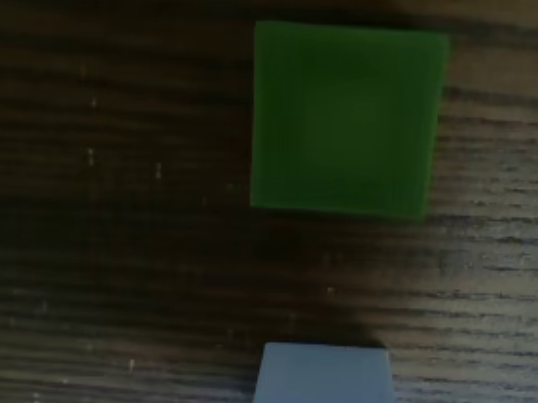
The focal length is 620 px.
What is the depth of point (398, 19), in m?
0.10
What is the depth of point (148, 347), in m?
0.13
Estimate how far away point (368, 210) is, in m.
0.09
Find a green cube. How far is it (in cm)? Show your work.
Location: (347, 80)
Edges: (338, 211), (353, 26)
Size in the image = sqrt((353 - 338)^2 + (211 - 26)^2) = 186 px
True size: about 2.6 cm
Distance from the camera = focal length * true size / size in the image = 620 * 2.6 / 186 = 8.7 cm
